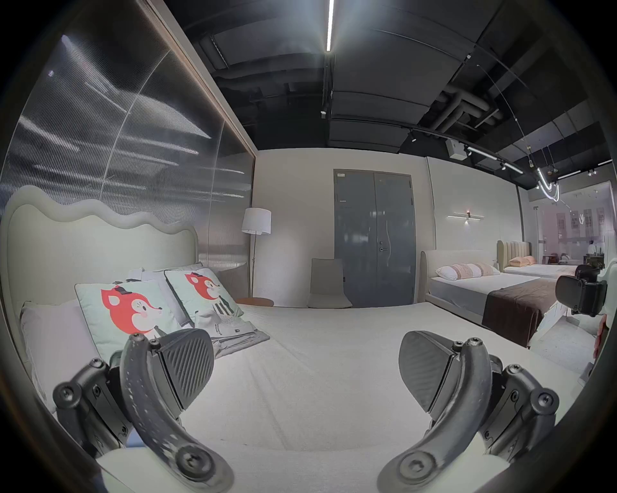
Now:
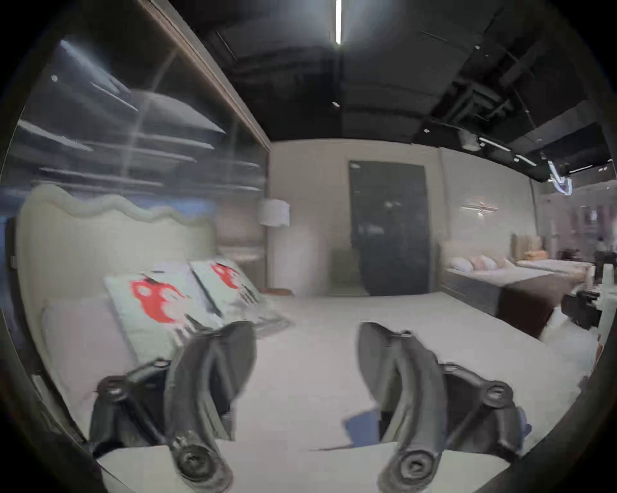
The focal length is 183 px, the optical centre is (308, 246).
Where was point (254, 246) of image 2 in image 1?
[236, 254]
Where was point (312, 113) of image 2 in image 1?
[300, 121]
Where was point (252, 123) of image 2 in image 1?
[238, 129]
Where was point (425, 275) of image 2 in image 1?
[410, 285]
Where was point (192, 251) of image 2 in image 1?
[170, 259]
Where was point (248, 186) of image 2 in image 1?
[232, 194]
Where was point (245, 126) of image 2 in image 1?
[231, 132]
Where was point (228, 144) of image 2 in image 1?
[213, 150]
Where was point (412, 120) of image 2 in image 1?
[399, 129]
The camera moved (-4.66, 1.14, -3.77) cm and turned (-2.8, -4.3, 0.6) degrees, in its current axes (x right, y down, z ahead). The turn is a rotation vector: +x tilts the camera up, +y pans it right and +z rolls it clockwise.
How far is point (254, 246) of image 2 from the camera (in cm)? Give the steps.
In image 1: (236, 254)
Lens distortion: small
Corrected for the turn = (236, 254) rotated by (2.8, 4.3, -0.6) degrees = (252, 246)
Disparity in x = 252 − 254 = -2 px, too small to triangulate
Depth by eye ≈ 251.1 cm
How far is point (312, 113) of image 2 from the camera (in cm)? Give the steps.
In image 1: (300, 121)
Lens distortion: too large to triangulate
Depth by eye ≈ 289.6 cm
